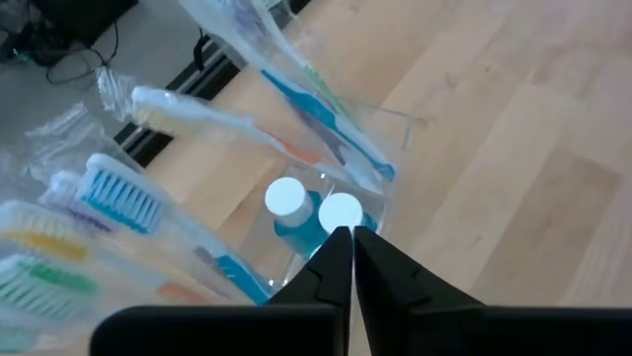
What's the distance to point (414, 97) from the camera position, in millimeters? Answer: 294 millimeters
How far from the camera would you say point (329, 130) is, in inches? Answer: 7.5 inches
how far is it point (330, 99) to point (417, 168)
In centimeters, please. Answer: 11.2 centimeters
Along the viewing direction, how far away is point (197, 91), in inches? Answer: 12.8 inches
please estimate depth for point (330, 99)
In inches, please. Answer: 7.5 inches
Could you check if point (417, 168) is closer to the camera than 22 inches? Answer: yep
